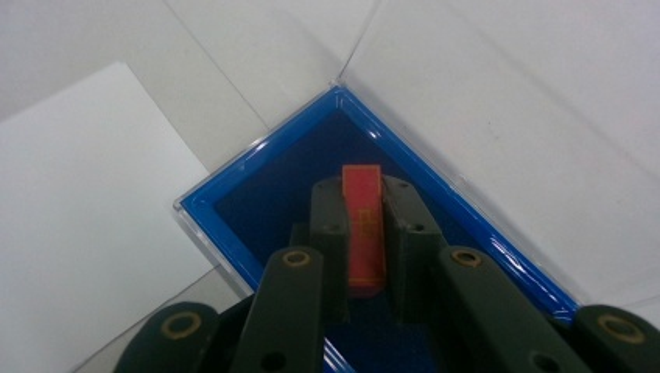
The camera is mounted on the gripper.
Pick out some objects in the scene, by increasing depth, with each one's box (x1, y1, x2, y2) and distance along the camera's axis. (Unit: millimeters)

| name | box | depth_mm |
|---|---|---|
| blue plastic tray | [179, 87, 578, 371] | 126 |
| white paper sheet | [0, 64, 210, 373] | 140 |

